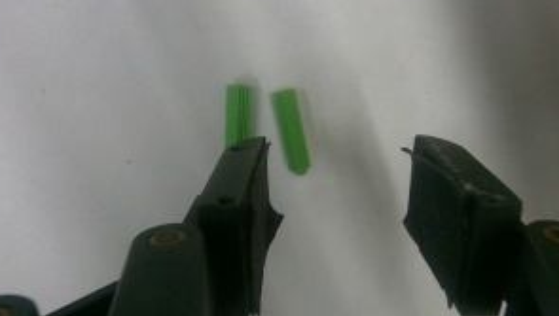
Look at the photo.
Operator: Is the point at 442,254 more distant from the camera than 0.2 m? Write 1 for yes and 0 for no.
Robot: 0
Operator: Given the point at 148,280 and the point at 300,133, return the one closer to the camera.
Robot: the point at 148,280
Operator: Could you estimate how far the point at 364,72 is from the camera?
Robot: 0.121 m
